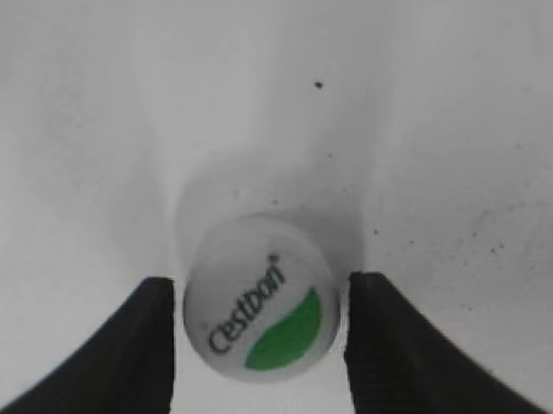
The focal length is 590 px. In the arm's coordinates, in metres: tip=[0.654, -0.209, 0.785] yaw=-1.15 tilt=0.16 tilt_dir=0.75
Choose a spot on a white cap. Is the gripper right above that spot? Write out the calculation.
White cap: at (262, 316)
Going straight down, the gripper lands at: (262, 319)
Error right in the picture ~ 0.001 m
Error up in the picture ~ 0.006 m
Picture right, in the arm's axes = (cos(yaw), sin(yaw)) = (cos(-1.15), sin(-1.15)) = (0.408, -0.913)
Picture up, in the arm's axes = (-sin(yaw), cos(yaw)) = (0.913, 0.408)
Move = error right * picture right + error up * picture up = 0.001 * (0.408, -0.913) + 0.006 * (0.913, 0.408) = (0.006, 0.002) m
Target = tip + move = (0.654, -0.209) + (0.006, 0.002) = (0.660, -0.207) m
Length of the move = sqrt(0.006**2 + 0.002**2) = 0.006 m
Lined up (within 0.02 m)? 0.006 < 0.02, so yes
